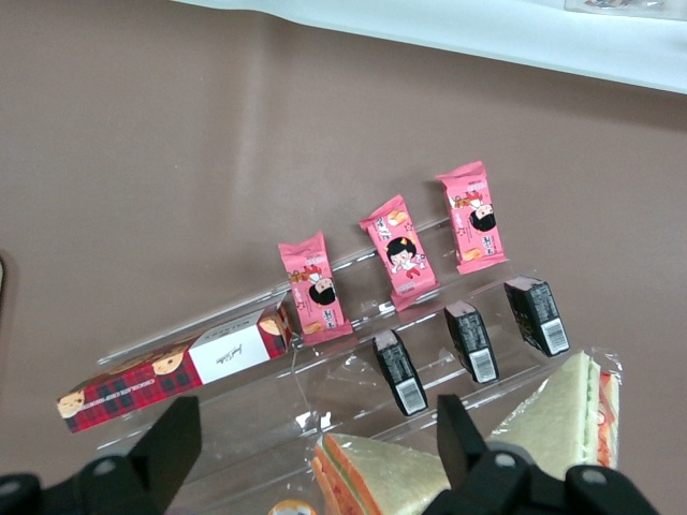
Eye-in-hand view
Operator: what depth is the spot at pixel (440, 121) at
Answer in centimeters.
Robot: about 53 centimeters
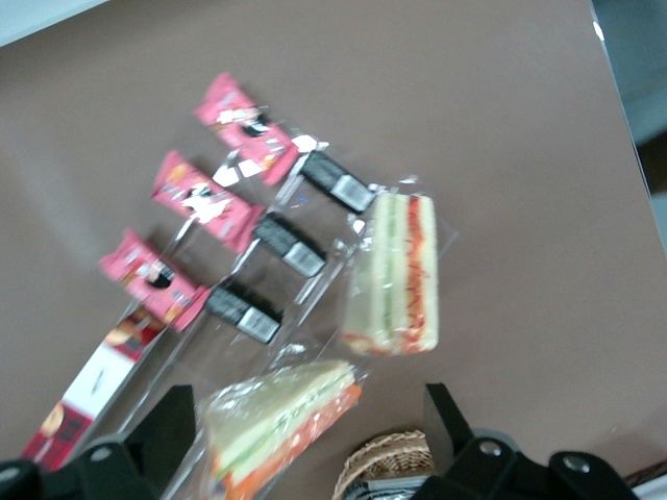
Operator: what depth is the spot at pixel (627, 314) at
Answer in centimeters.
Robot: about 55 centimeters
